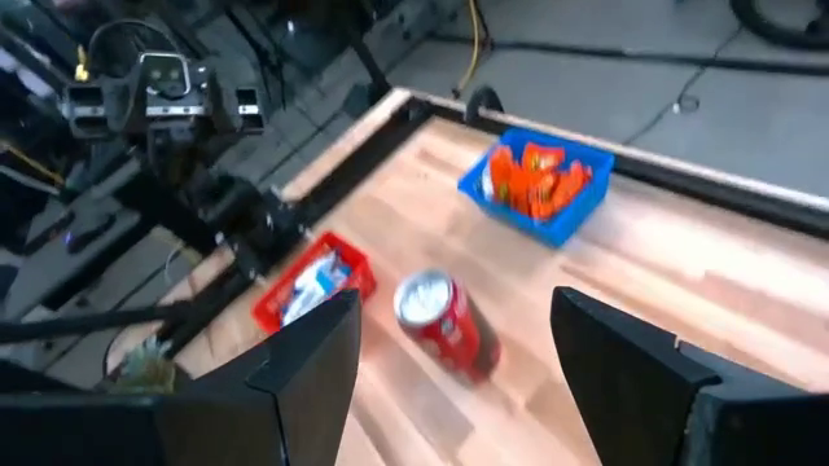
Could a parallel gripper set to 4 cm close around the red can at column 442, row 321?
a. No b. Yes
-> a. No
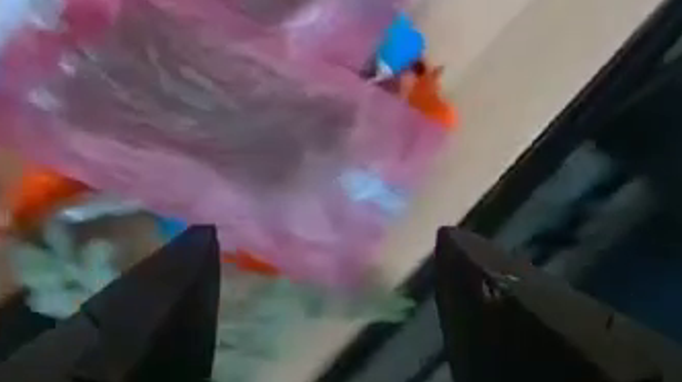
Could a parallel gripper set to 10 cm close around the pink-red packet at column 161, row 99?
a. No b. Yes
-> b. Yes
